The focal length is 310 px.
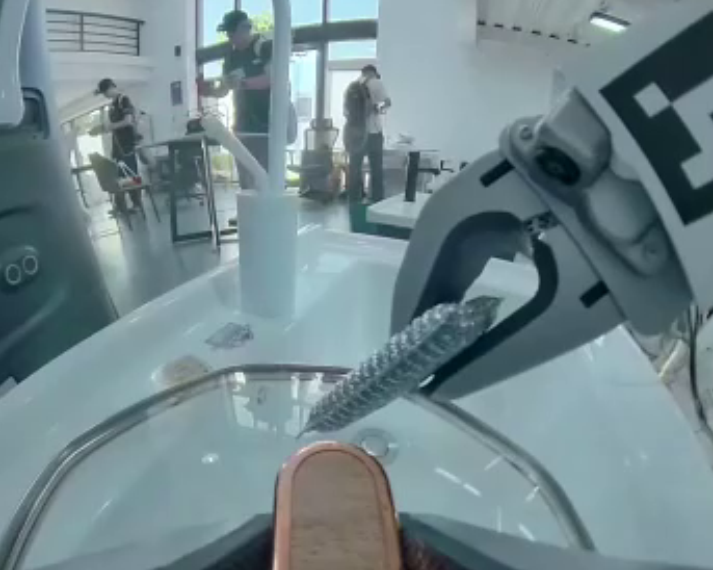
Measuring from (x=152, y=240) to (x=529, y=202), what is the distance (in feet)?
10.774

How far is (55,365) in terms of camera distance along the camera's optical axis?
156 millimetres

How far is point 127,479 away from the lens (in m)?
0.123

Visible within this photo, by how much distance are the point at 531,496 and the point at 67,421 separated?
0.994 ft

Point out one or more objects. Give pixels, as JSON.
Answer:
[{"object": "white curved faucet", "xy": [277, 53]}]

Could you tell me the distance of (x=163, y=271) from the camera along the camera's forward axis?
2.144 metres

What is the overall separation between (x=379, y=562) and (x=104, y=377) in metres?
0.222

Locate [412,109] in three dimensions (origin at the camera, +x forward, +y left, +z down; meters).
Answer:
(4.425, -0.829, -2.566)

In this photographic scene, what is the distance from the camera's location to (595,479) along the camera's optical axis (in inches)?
6.39

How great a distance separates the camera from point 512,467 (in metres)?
0.172

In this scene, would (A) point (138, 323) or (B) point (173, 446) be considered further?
(A) point (138, 323)

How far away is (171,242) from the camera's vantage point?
8.695ft

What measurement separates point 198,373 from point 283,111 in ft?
0.772

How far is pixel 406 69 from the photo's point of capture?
171.78 inches

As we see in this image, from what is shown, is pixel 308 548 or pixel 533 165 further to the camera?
pixel 533 165

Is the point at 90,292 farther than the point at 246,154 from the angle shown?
Yes

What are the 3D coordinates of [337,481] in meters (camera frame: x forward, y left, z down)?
(0.092, 0.005, 0.066)

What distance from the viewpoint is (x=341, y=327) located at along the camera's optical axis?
30.9 centimetres
